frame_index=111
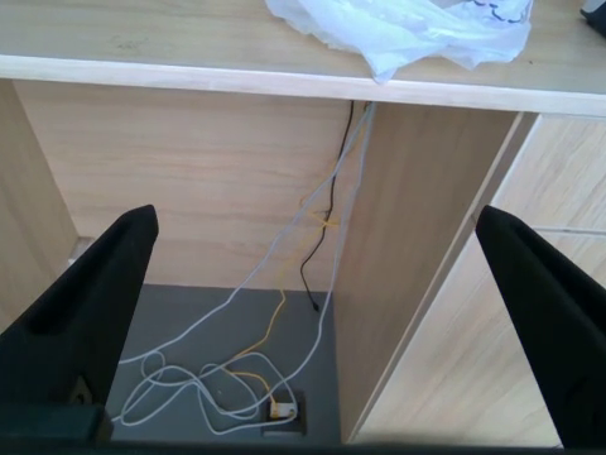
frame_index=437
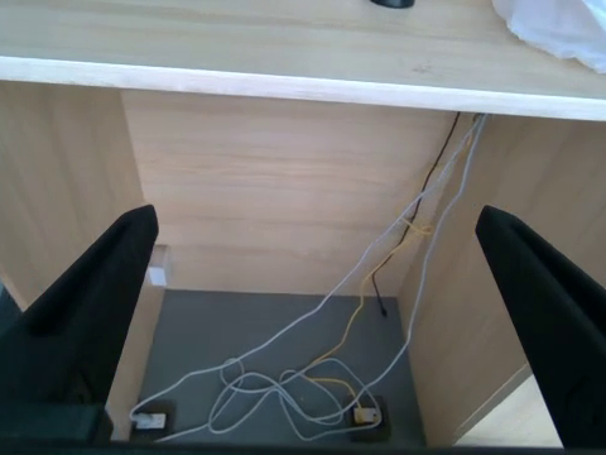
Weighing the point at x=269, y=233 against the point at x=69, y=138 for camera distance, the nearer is the point at x=69, y=138.
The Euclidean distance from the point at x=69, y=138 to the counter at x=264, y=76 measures 48.1 cm.
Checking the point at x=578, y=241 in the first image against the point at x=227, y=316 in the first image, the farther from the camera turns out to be the point at x=227, y=316 in the first image.
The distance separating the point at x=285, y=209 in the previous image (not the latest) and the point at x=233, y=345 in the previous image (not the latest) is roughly 43.9 cm.
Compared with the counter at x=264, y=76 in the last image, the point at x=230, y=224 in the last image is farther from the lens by 81.4 cm.
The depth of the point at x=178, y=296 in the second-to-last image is 131.1 cm.
